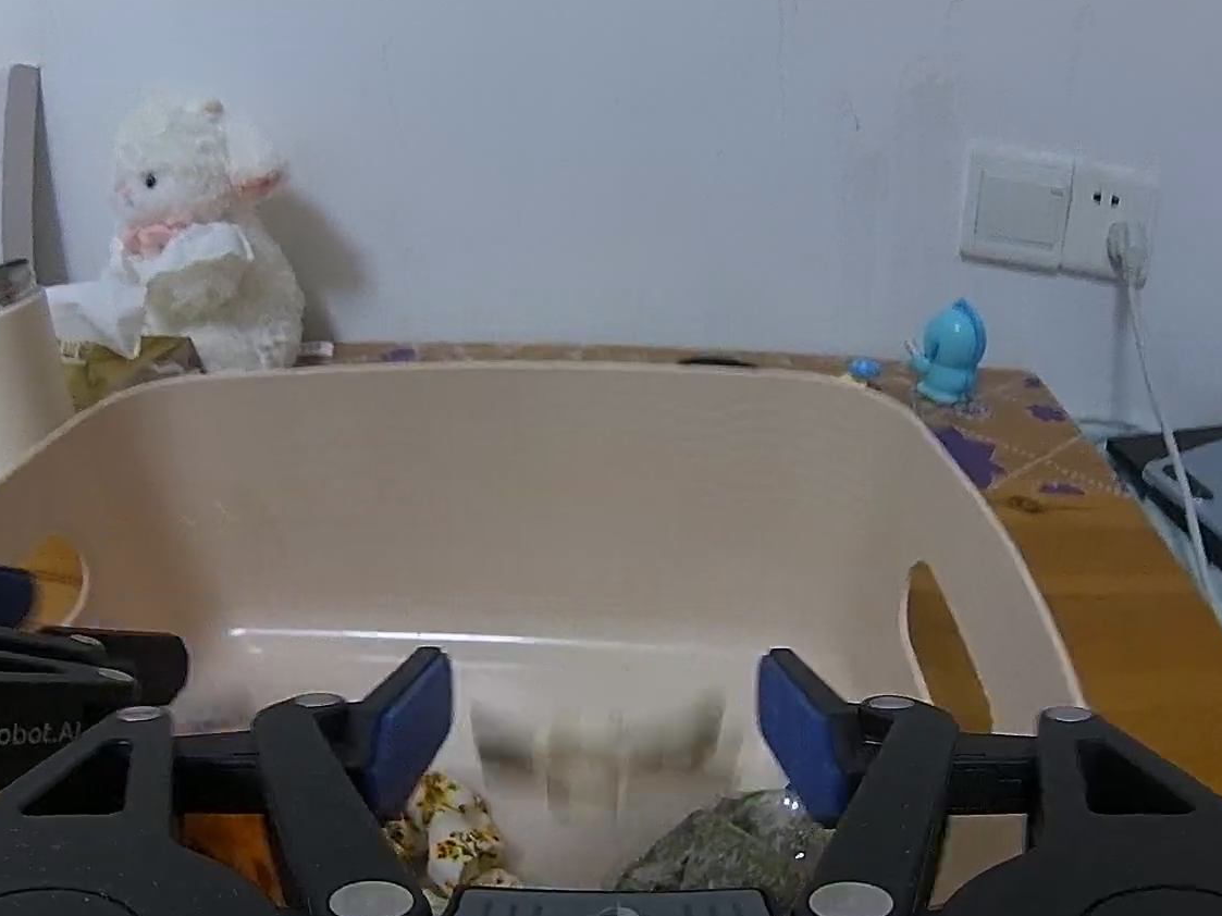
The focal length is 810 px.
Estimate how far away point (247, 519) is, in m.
0.30
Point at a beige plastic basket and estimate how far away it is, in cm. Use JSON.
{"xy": [600, 536], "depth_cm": 29.8}
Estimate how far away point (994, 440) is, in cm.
48.6
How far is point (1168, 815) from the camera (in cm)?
6.5
